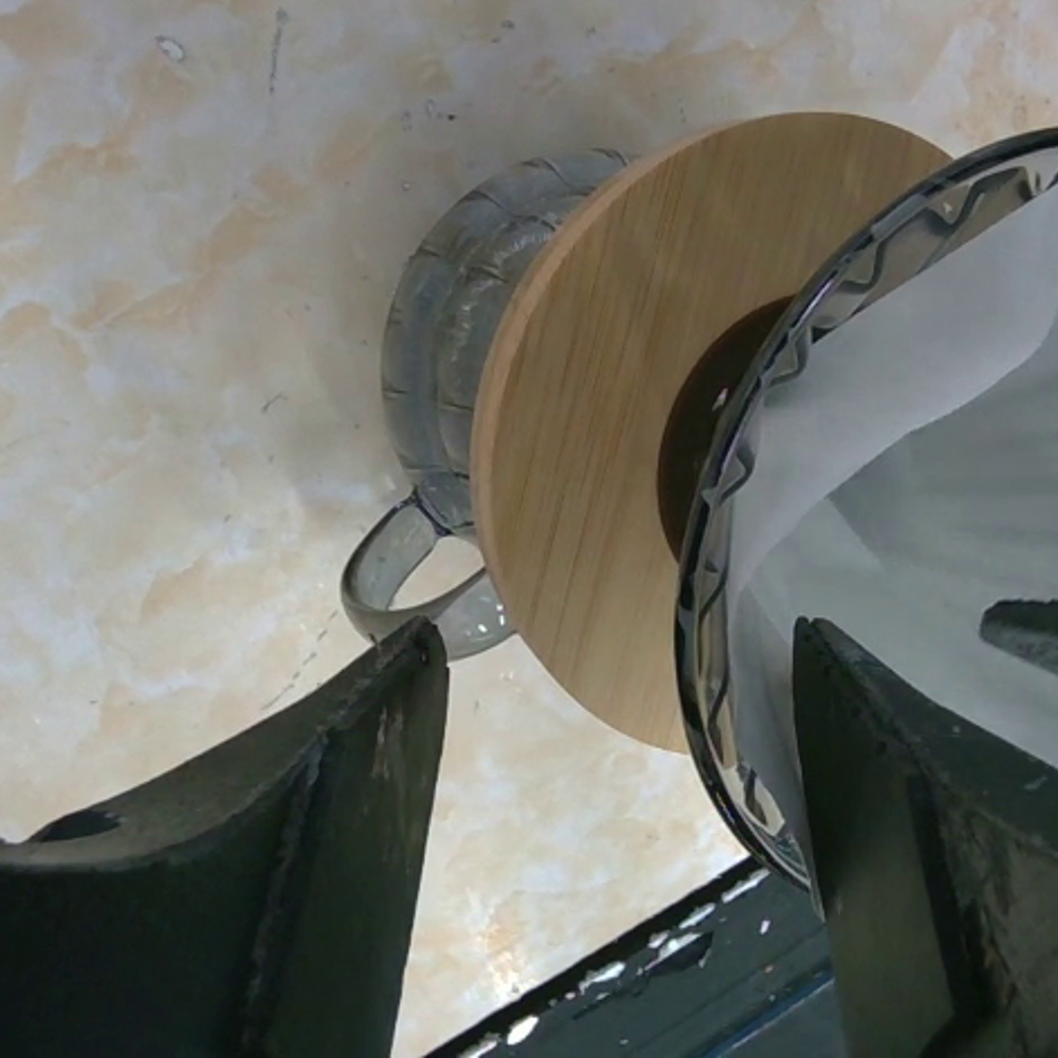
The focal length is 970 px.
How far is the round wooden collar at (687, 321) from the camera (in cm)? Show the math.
Physical size ≈ 9.9 cm
Opposite edges: (539, 656), (779, 114)
Size in pixels = √((779 − 539)² + (656 − 114)²) = 593 px
Depth = focal length × physical size ÷ size in pixels = 970 × 9.9 ÷ 593 = 16.2 cm
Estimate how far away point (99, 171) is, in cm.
21.2
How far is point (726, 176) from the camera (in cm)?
15.5
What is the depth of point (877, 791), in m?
0.10
